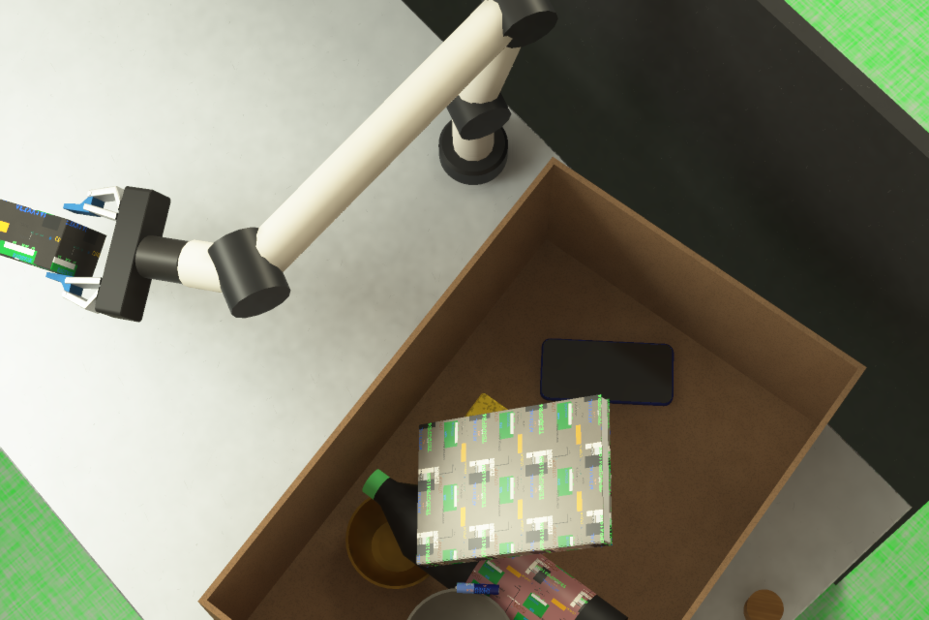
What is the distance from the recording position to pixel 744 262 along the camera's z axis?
2174 millimetres

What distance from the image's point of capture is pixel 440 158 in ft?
6.75

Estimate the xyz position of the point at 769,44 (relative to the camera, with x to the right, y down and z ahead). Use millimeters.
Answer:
(311, -271, 1730)

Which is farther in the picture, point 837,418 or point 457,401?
point 837,418

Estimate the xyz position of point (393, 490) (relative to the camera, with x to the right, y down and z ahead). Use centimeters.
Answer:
(-7.7, 19.4, 182.8)

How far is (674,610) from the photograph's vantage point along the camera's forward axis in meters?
1.89

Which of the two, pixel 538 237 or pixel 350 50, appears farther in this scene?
pixel 350 50

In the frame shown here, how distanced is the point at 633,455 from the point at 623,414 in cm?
5.1

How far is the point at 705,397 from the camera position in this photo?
197.2 centimetres

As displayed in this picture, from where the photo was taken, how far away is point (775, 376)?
6.305ft

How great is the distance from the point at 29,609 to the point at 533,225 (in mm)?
1314

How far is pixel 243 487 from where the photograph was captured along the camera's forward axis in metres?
1.94

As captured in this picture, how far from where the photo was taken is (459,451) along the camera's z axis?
1.77 m

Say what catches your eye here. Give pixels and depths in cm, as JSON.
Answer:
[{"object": "box", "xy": [48, 240], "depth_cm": 179.0}, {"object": "battery", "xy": [478, 588], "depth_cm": 175.3}]

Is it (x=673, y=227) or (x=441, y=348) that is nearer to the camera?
(x=441, y=348)

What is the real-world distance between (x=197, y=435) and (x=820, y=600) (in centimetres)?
126.2

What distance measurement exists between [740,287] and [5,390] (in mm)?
858

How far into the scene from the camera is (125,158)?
2.08m
